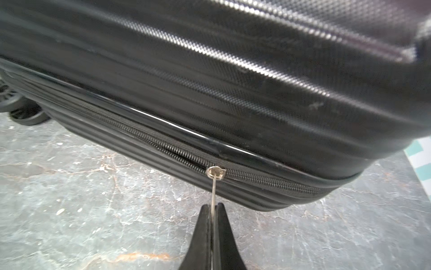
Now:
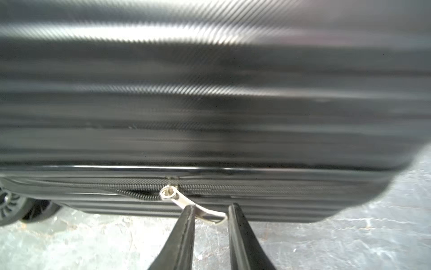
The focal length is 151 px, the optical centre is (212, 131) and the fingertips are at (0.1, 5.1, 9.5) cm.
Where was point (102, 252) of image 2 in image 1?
[84, 194]
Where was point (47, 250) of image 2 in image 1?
[23, 191]
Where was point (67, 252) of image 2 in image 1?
[47, 192]
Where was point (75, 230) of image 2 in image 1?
[54, 174]
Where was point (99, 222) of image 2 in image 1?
[80, 169]
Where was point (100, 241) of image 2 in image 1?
[82, 185]
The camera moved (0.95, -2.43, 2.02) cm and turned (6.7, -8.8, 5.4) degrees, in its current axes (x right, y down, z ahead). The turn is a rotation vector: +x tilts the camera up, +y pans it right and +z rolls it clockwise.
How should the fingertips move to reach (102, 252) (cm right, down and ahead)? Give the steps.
In image 1: (84, 194)
Lens distortion: small, but non-square pixels can throw off triangulation
Depth by eye ≈ 17.6 cm
Right of the camera ≈ -12.9 cm
Down from the camera ≈ 13.2 cm
From the fingertips = (right, down, depth) - fingertips = (-12.9, 13.2, 17.6) - (0.1, 5.1, 9.5) = (-13.0, 8.1, 8.1) cm
Between the fingers? no
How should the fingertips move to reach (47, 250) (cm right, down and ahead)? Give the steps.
In image 1: (23, 191)
Lens distortion: small, but non-square pixels can throw off triangulation
Depth by eye ≈ 17.7 cm
Right of the camera ≈ -19.4 cm
Down from the camera ≈ 13.1 cm
From the fingertips = (right, down, depth) - fingertips = (-19.4, 13.1, 17.7) - (0.1, 5.1, 9.5) = (-19.5, 8.0, 8.2) cm
Between the fingers? no
